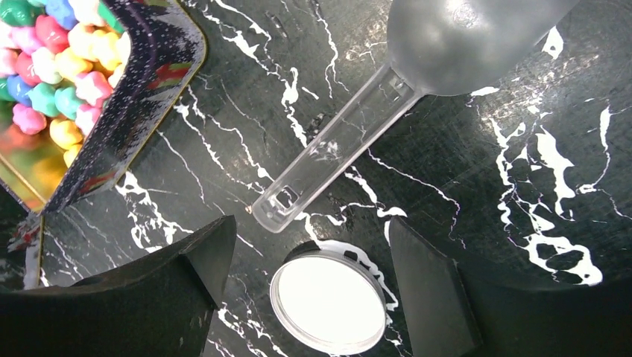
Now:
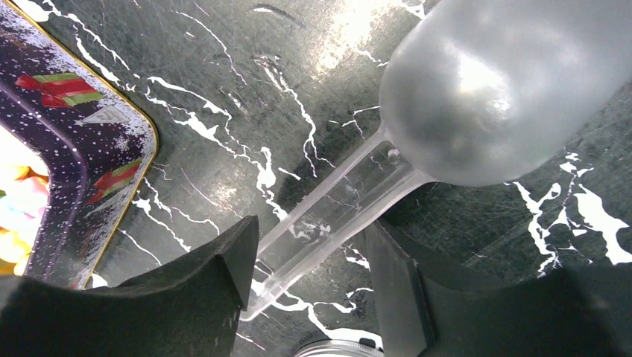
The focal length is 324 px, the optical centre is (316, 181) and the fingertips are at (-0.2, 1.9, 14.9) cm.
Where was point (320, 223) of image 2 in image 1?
[330, 141]
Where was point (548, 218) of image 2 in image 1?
[513, 153]
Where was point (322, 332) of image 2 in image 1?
[314, 241]
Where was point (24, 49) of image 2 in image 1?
out of view
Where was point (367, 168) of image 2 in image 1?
[374, 94]
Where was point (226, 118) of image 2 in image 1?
[266, 39]
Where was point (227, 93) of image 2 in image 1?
[271, 17]
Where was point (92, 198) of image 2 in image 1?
[151, 83]
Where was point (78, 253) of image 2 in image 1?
[124, 140]
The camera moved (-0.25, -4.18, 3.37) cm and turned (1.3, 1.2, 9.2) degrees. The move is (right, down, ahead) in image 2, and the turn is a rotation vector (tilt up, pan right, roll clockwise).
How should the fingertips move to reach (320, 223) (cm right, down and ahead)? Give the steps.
Match in image 1: (330, 141)
Lens distortion: small
With the camera's turn undone = (330, 141) rotated by (-1.3, -1.2, -9.2) degrees = (317, 147)
Shift in y = 147 - 223 = -76 px
Pixels from centre = 147 - 181 = -34 px
Depth = (focal length × move down - pixels from centre × move ahead) / shift = (324 × (-4.18) - (-34) × 3.37) / (-76) = (-1354.32 - (-114.58)) / (-76) = -1239.74 / (-76) = 16.3 cm
Right of the camera = (x - centre x) × depth / focal length = (320 - 316) × 16.3 / 324 = 0.2 cm
Down from the camera = (y - centre y) × depth / focal length = (223 - 181) × 16.3 / 324 = 2.1 cm
Offset = (right, down, depth) - fingertips = (0.2, 2.1, 16.3) - (-0.2, 1.9, 14.9) = (0.4, 0.2, 1.4) cm
Would the fingertips close on that exact spot? maybe
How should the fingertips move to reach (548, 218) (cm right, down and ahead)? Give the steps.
Match in image 1: (513, 153)
Lens distortion: small
With the camera's turn undone = (513, 153) rotated by (-1.3, -1.2, -9.2) degrees = (497, 131)
Shift in y = 131 - 218 = -87 px
Pixels from centre = 131 - 181 = -50 px
Depth = (focal length × move down - pixels from centre × move ahead) / shift = (324 × (-4.18) - (-50) × 3.37) / (-87) = (-1354.32 - (-168.5)) / (-87) = -1185.82 / (-87) = 13.6 cm
Right of the camera ≈ 9.9 cm
Down from the camera ≈ 1.6 cm
Offset = (right, down, depth) - fingertips = (9.9, 1.6, 13.6) - (-0.2, 1.9, 14.9) = (10.1, -0.3, -1.3) cm
Would the fingertips close on that exact spot? no
